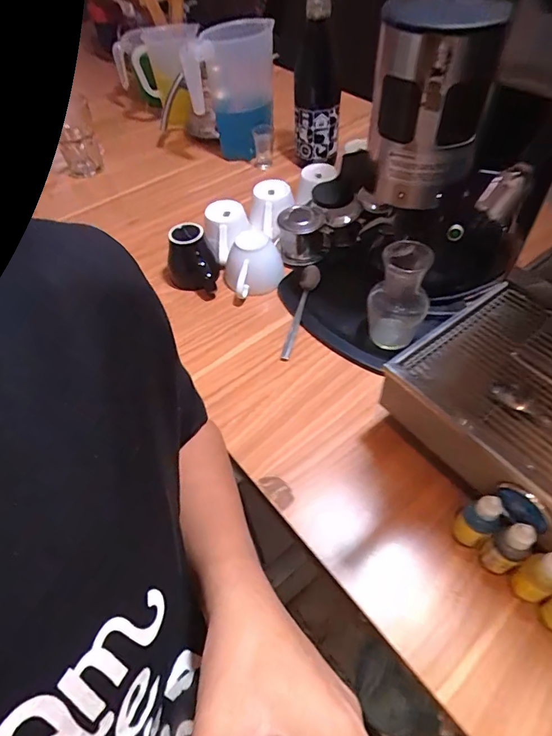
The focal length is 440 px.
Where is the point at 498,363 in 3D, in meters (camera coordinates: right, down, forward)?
(0.219, -0.005, 0.433)

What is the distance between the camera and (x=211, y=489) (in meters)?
0.340

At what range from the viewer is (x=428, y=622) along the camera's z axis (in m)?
0.391

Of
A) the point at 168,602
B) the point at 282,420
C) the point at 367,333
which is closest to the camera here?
the point at 168,602

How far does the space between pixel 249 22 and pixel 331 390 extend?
2.524 feet

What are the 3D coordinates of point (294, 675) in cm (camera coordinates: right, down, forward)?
(0.9, 15.4, 22.0)

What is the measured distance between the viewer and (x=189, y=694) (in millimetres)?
260

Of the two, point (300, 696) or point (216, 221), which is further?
point (216, 221)

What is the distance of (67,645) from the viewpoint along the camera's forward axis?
17.9 centimetres

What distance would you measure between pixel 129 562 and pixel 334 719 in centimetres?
12.3

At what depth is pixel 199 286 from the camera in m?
0.675

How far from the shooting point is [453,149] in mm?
447

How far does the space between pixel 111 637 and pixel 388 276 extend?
43.4 centimetres

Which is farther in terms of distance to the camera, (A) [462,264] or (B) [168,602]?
(A) [462,264]

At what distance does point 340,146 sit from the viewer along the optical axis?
850 mm

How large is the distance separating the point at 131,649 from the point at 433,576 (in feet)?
0.992

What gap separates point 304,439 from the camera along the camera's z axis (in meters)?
0.509

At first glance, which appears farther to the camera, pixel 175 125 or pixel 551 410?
pixel 175 125

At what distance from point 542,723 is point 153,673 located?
31.9 cm

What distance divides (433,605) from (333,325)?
1.172 ft

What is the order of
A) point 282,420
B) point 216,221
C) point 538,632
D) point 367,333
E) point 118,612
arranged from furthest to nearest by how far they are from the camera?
1. point 216,221
2. point 367,333
3. point 282,420
4. point 538,632
5. point 118,612

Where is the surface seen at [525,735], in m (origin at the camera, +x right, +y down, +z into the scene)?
(0.195, 0.287, 0.342)

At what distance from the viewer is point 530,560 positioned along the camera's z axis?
365mm
